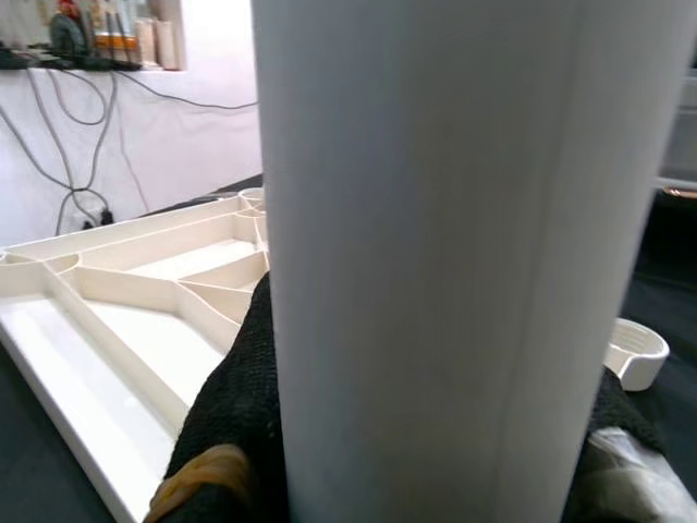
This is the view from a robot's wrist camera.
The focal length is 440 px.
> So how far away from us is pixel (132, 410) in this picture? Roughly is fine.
Roughly 24 centimeters.
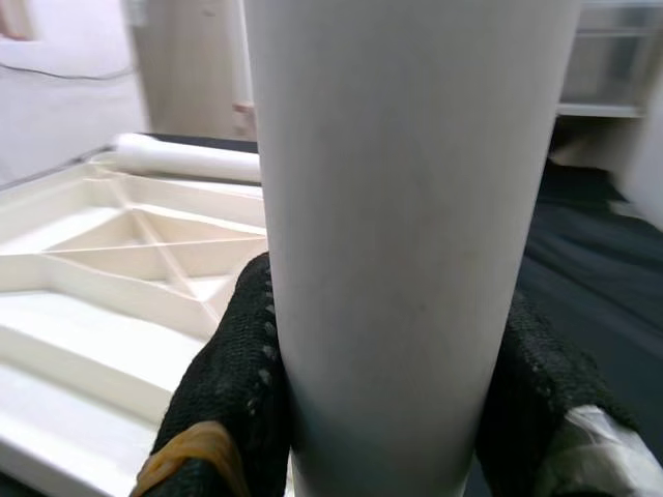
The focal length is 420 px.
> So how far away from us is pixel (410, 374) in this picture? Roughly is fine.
Roughly 5 centimeters.
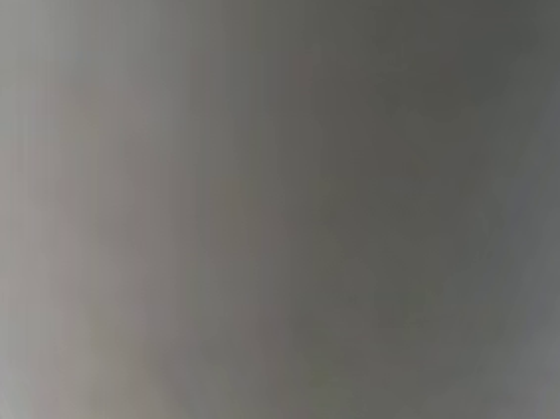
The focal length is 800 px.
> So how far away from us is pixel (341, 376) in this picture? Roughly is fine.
Roughly 4 centimeters.
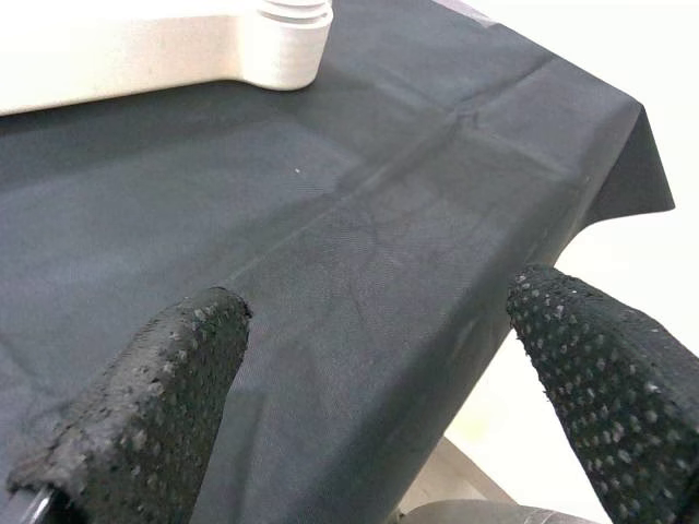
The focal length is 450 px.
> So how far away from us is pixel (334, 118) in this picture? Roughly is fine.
Roughly 28 centimeters.
